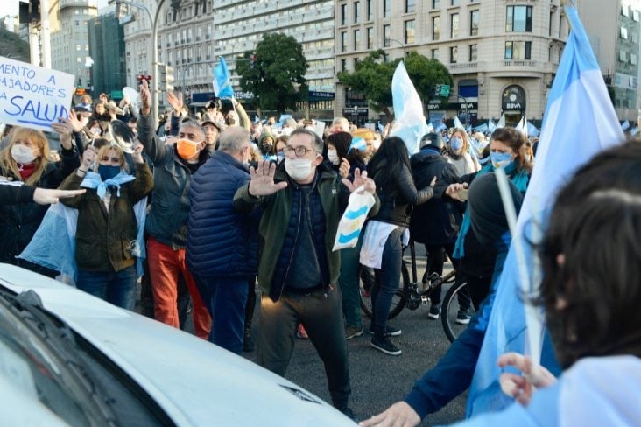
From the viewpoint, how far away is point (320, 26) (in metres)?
77.5

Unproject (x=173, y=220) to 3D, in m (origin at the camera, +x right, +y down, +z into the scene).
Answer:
(-1.16, 0.05, 4.95)

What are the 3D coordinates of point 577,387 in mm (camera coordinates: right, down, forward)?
(319, 216, 781)

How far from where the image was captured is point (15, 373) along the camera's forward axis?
61.0 inches

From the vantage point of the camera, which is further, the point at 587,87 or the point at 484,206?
the point at 484,206

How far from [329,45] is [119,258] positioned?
75.1m

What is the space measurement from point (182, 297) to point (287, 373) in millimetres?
1347

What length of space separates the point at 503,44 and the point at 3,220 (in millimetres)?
59651

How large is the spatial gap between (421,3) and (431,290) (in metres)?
63.2

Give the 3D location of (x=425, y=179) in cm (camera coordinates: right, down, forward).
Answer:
(102, -33, 608)

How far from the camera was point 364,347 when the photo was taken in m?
5.55

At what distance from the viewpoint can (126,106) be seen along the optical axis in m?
12.9

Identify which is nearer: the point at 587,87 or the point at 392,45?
the point at 587,87

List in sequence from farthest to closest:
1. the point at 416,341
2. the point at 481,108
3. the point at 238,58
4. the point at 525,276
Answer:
the point at 238,58 > the point at 481,108 > the point at 416,341 > the point at 525,276

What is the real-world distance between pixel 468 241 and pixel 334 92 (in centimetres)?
7306

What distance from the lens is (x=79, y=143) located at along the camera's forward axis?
17.2 feet

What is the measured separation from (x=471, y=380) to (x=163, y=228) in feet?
11.0

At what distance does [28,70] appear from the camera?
4.94 m

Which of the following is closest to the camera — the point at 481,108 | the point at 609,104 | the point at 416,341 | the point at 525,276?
the point at 525,276

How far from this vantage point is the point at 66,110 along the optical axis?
5053 millimetres

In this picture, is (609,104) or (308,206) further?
(308,206)

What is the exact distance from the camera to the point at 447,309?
17.9 feet

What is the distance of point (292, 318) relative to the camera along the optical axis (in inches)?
149
